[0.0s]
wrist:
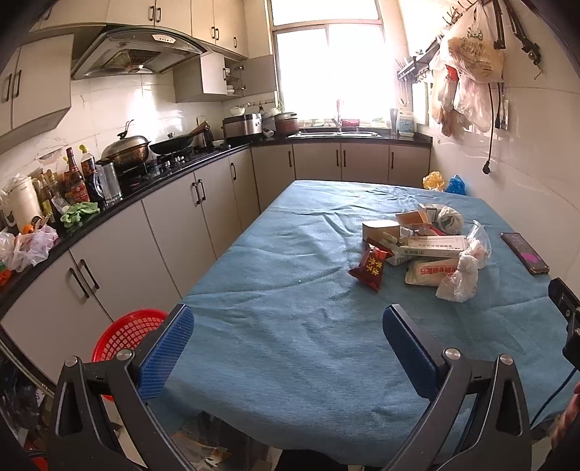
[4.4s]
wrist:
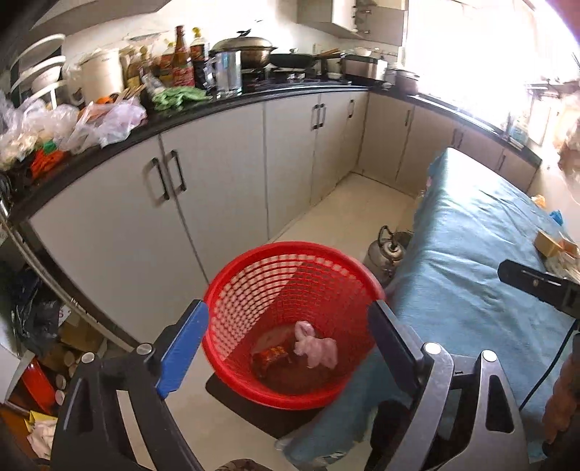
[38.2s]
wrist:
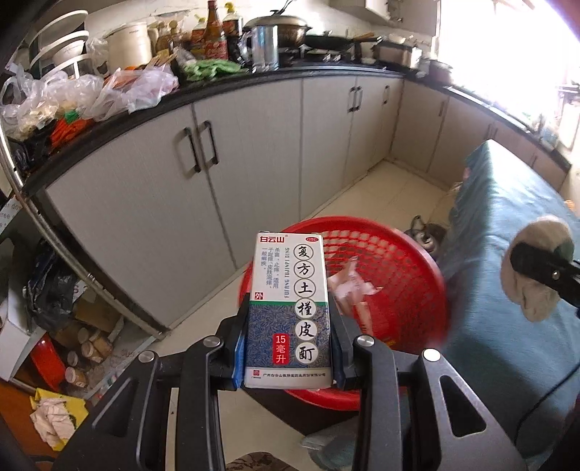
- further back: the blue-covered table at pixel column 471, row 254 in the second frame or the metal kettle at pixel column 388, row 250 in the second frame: The metal kettle.
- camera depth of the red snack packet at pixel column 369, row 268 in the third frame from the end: 298 millimetres.
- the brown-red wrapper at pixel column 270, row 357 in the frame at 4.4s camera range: 326 millimetres.
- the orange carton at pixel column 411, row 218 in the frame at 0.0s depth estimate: 335 millimetres.
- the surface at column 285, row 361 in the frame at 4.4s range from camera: 331 millimetres.
